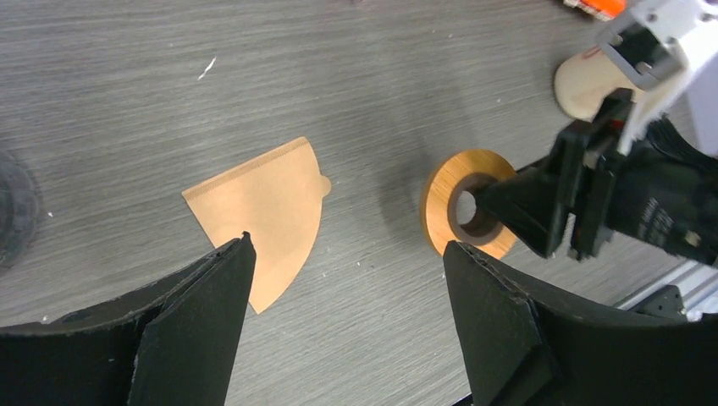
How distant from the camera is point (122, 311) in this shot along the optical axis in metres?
0.076

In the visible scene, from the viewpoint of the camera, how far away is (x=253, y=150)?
1.032ft

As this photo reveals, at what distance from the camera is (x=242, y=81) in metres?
0.315

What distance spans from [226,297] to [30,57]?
276mm

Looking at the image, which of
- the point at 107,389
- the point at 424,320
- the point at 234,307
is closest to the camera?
the point at 107,389

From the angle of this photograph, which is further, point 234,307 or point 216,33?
point 216,33

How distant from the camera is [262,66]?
1.056 feet

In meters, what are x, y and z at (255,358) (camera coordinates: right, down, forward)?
(-0.087, 0.129, 0.304)

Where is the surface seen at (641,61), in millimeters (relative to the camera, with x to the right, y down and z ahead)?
(141, -72, 181)

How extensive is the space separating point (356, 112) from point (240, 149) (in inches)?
4.55

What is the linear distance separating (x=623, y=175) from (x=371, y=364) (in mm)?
256

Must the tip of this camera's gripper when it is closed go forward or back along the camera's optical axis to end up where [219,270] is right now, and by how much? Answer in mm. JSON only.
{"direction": "back", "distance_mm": 38}

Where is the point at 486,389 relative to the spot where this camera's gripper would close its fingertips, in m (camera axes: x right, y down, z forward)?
(0.040, 0.035, -0.044)

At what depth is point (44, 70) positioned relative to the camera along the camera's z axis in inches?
10.35

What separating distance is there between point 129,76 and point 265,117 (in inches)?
4.19

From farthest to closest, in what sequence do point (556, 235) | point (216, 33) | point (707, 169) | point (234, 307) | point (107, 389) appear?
point (216, 33) → point (556, 235) → point (707, 169) → point (234, 307) → point (107, 389)

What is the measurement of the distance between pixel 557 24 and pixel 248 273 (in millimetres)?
510

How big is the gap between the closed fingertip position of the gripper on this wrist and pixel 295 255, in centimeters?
18.2

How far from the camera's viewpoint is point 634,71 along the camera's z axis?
0.185 meters

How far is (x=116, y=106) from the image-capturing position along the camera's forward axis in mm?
278

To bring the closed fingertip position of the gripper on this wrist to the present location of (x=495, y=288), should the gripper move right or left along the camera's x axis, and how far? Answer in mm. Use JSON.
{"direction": "right", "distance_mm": 40}

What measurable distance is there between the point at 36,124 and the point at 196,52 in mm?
125

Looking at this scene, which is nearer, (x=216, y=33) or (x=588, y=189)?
(x=588, y=189)

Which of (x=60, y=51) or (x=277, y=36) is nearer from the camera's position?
(x=60, y=51)

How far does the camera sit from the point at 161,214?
0.935ft

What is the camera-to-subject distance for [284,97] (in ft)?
1.075

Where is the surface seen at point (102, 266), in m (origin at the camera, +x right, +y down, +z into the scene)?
(-0.190, 0.047, 0.268)
